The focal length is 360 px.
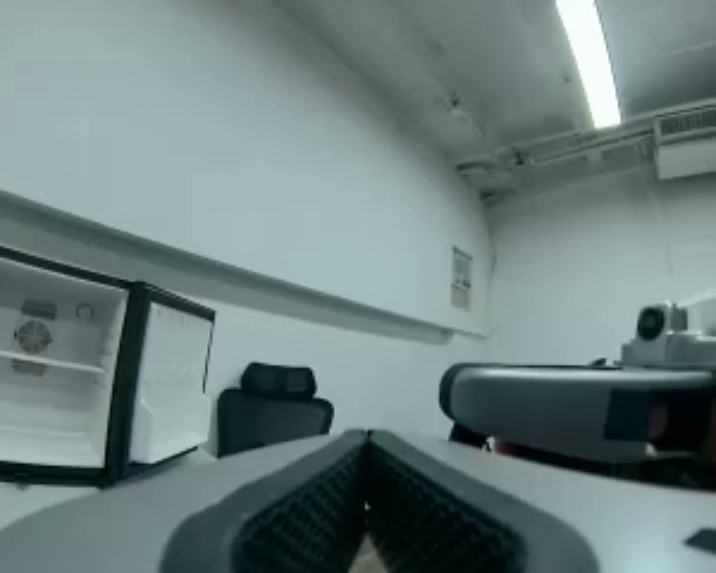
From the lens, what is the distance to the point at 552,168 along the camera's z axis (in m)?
3.30

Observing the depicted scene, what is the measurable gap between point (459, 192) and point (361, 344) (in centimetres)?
191.5

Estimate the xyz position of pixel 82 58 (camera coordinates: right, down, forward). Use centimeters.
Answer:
(-111.4, -89.1, 107.1)

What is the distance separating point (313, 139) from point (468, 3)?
1.39 meters

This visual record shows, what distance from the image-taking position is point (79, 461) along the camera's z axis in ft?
2.21

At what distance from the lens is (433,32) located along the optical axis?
2.14 m

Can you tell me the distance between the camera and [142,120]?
1283 millimetres

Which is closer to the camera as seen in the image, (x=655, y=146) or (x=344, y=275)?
(x=344, y=275)

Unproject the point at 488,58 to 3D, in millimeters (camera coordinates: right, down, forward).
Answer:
(977, -1688, 2295)

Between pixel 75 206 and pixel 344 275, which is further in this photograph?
pixel 344 275

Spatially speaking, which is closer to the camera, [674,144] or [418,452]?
[418,452]

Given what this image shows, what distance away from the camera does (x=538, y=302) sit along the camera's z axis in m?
3.35

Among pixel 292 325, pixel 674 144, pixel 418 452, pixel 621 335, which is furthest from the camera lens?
pixel 621 335

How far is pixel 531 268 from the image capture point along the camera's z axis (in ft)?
11.36

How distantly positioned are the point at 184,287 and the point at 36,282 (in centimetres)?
78.6

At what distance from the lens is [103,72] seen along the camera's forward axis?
1146 mm

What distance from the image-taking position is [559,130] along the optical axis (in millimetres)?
2899

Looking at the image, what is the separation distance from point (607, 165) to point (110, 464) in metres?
4.18

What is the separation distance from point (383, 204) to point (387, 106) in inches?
33.62

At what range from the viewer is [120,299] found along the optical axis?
0.79 meters

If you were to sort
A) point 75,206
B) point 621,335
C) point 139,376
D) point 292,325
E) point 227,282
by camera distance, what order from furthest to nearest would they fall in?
point 621,335 → point 292,325 → point 227,282 → point 75,206 → point 139,376

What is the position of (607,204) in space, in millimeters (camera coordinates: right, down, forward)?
(2438, -767, 3051)

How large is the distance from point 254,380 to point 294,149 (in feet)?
4.05
